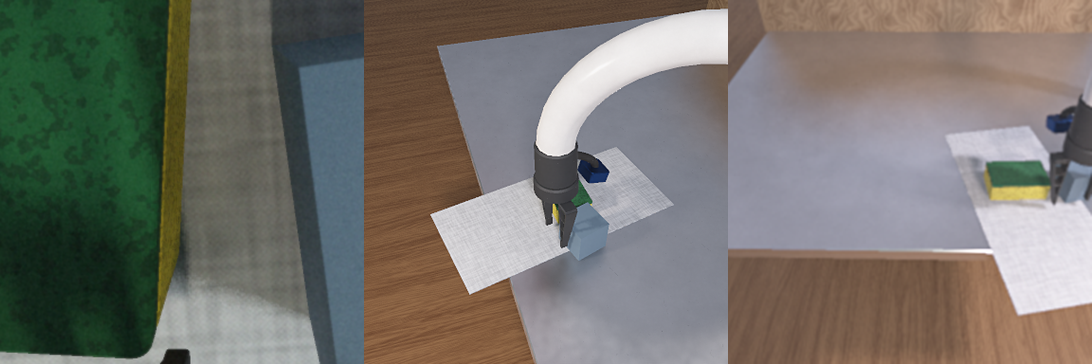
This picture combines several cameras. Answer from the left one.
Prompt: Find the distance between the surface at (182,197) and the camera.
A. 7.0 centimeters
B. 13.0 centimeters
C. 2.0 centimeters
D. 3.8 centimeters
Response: B

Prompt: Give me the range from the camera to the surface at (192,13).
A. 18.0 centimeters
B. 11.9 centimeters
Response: B

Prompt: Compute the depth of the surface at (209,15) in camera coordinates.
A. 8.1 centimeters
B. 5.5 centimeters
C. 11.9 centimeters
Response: C

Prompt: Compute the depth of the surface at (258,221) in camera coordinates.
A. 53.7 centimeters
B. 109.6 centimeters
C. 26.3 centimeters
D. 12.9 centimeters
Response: D

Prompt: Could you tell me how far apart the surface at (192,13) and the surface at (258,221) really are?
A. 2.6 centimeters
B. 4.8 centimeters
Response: B

